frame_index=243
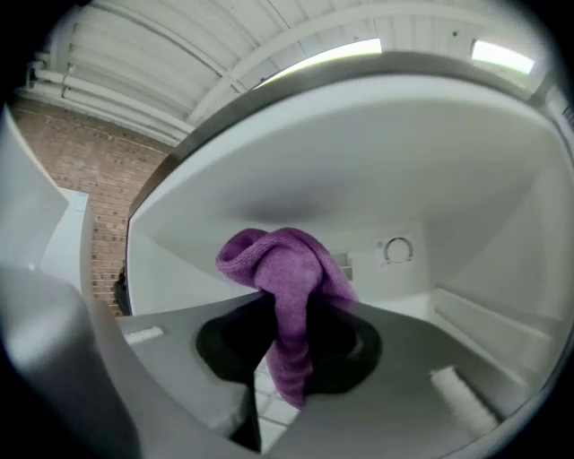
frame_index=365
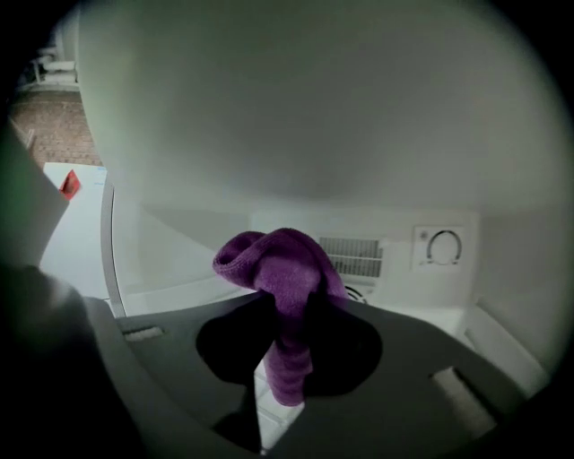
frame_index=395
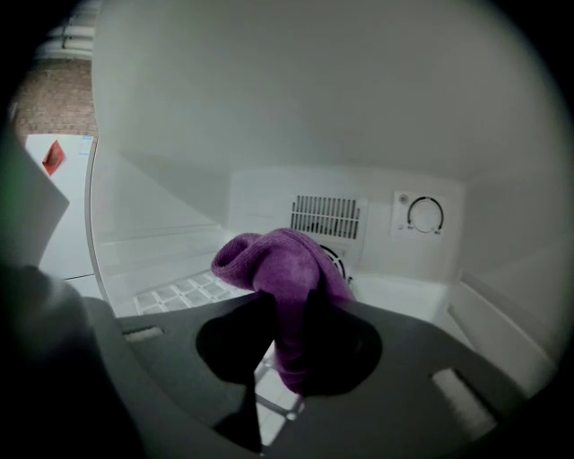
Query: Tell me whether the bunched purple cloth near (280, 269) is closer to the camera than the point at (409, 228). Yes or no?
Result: yes
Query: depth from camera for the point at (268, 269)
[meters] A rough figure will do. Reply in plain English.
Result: The depth of the point at (268, 269) is 0.09 metres.
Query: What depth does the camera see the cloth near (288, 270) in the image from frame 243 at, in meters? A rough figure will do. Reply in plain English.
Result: Seen from the camera, the cloth near (288, 270) in the image from frame 243 lies at a depth of 0.09 metres.
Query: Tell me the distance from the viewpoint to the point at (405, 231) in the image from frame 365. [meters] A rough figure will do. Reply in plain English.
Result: The point at (405, 231) in the image from frame 365 sits 0.12 metres from the camera.
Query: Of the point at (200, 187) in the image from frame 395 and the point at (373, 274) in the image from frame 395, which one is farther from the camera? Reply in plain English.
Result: When the point at (373, 274) in the image from frame 395 and the point at (200, 187) in the image from frame 395 are compared by camera distance, the farther is the point at (200, 187) in the image from frame 395.
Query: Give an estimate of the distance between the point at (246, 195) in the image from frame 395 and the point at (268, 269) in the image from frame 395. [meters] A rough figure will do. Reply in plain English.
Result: Taking depth into account, the point at (246, 195) in the image from frame 395 and the point at (268, 269) in the image from frame 395 are 0.15 metres apart.
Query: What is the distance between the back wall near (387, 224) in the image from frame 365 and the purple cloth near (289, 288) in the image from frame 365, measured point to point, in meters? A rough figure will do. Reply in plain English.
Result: The direct distance between the back wall near (387, 224) in the image from frame 365 and the purple cloth near (289, 288) in the image from frame 365 works out to 0.13 metres.
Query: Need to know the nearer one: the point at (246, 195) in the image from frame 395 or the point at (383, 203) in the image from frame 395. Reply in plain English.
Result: When the point at (246, 195) in the image from frame 395 and the point at (383, 203) in the image from frame 395 are compared by distance to the camera, the closer is the point at (383, 203) in the image from frame 395.
